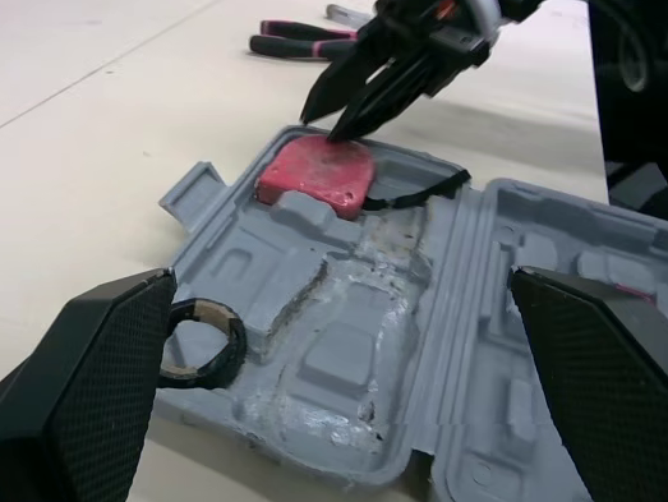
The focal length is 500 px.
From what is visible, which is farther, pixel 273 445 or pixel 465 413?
pixel 465 413

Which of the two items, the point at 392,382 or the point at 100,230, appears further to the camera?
the point at 100,230

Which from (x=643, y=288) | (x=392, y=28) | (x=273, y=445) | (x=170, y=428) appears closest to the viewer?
(x=273, y=445)

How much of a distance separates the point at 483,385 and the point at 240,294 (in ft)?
0.36

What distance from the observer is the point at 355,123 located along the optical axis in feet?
0.95

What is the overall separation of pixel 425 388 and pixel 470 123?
9.91 inches

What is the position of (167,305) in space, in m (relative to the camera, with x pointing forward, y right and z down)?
(0.095, -0.032, 0.010)

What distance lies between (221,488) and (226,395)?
32mm

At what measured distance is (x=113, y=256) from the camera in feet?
0.82

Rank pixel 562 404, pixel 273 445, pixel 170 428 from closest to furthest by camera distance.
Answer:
pixel 562 404
pixel 273 445
pixel 170 428

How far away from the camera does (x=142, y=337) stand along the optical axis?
82 millimetres

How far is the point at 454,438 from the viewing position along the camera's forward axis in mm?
180

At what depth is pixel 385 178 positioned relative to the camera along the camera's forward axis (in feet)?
1.01

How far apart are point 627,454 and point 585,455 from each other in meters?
0.01

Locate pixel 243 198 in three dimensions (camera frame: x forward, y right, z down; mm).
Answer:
(275, -51, -29)

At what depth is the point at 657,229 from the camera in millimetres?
282

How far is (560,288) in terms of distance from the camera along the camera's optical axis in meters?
0.09

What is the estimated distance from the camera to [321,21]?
0.52 meters

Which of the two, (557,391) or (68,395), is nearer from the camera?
(68,395)

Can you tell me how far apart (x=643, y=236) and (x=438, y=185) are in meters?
0.11

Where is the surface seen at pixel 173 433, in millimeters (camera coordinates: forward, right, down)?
(186, -60, 68)

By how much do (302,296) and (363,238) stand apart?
54 mm

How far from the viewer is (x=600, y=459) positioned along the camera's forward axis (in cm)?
7.3
